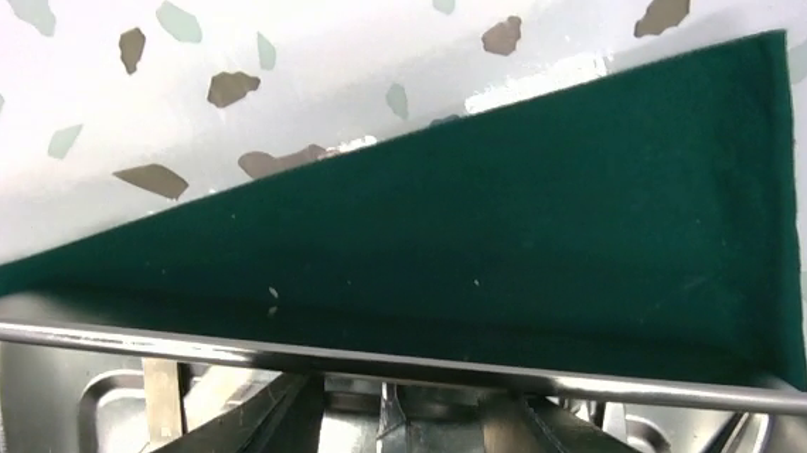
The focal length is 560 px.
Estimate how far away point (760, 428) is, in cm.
15.8
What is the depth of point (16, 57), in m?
0.134
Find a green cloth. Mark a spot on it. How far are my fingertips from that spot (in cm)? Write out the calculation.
Where the fingertips would meet: at (399, 370), depth ≈ 14.9 cm
Green cloth: at (602, 224), depth ≈ 14.3 cm
Forward = object depth - fingertip depth = 14.3 - 14.9 = -0.6 cm
Right of the fingertips ≈ 5.2 cm
Down from the fingertips ≈ -3.8 cm
Distance = √(forward² + right² + down²) = √((-0.6)² + 5.2² + (-3.8)²) = 6.5 cm
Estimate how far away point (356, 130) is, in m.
0.139
